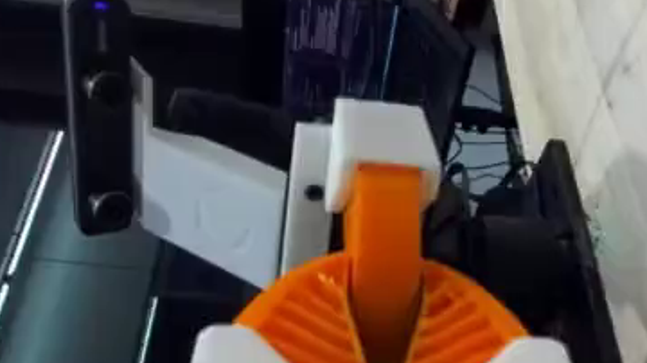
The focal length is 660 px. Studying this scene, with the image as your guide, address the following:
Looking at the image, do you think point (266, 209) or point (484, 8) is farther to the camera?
point (484, 8)

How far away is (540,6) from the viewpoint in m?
0.575

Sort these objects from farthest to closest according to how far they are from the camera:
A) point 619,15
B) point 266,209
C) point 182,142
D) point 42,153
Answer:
point 42,153, point 619,15, point 182,142, point 266,209

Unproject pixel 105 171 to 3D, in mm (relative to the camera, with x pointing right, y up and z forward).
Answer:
(-108, 4, 335)

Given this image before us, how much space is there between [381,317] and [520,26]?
0.514 metres

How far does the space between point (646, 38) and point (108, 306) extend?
10.407 ft

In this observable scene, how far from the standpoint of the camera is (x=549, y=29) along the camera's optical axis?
546 mm

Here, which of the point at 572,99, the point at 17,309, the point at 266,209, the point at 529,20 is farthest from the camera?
the point at 17,309

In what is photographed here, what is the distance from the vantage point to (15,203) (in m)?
3.279

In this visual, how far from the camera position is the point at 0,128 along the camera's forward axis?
11.382 feet

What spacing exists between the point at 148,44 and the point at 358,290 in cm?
355.1

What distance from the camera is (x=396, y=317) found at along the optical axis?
0.173 m

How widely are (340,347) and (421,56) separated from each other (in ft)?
3.089

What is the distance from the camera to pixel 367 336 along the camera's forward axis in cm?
17.4

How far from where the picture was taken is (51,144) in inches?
138.45

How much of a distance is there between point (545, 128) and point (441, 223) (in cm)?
23.4

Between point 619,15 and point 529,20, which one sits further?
point 529,20

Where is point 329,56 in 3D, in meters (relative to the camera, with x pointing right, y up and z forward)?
(0.013, 0.219, 1.175)

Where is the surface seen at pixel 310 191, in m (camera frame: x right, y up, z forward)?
(-0.005, -0.004, 0.267)

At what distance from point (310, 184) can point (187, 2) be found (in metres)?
3.380

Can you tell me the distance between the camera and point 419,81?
1074 millimetres

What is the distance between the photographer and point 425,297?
0.565 feet

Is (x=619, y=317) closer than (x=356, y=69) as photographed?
Yes
